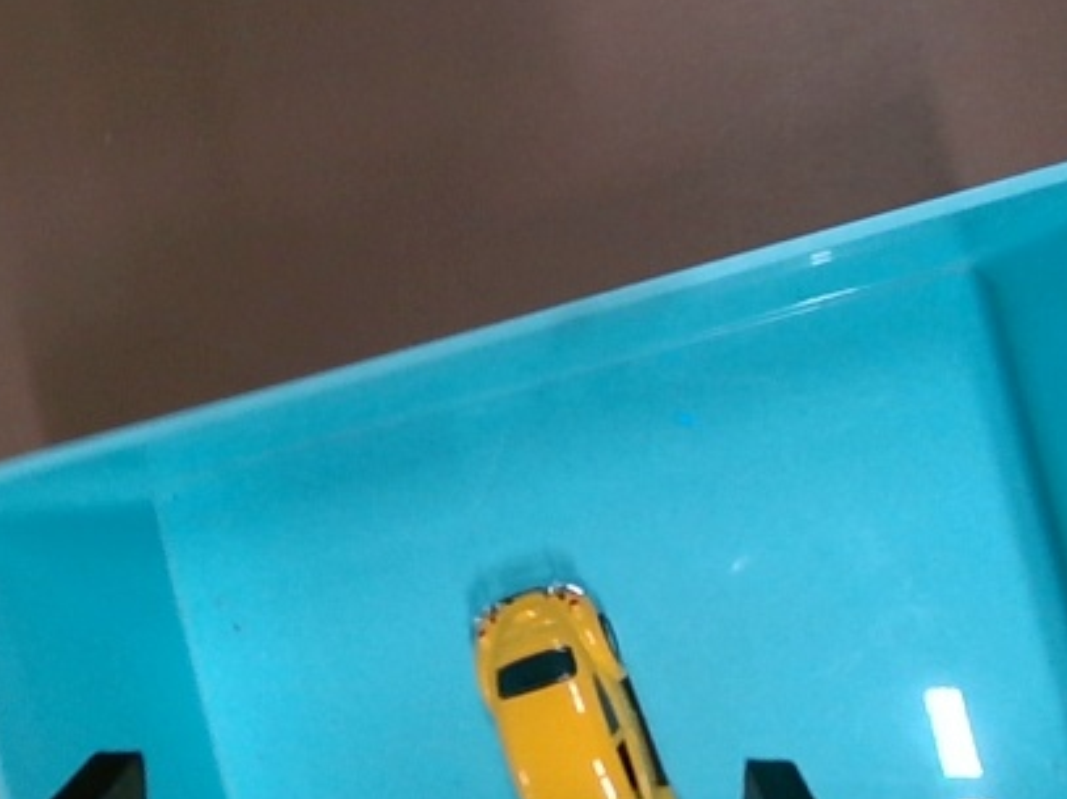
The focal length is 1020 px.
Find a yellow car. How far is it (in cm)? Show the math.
Pixel: (580, 750)
Edge pixels: (512, 773), (644, 726)
Apparent size = √((644 − 512)² + (773 − 726)²) = 140 px
True size ≈ 4.5 cm
Depth = focal length × true size / apparent size = 1020 × 4.5 / 140 = 32.8 cm
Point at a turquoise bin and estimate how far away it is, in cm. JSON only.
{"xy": [890, 480], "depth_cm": 32.8}
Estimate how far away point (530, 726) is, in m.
0.321
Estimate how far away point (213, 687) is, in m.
0.368
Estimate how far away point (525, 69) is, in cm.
34.5
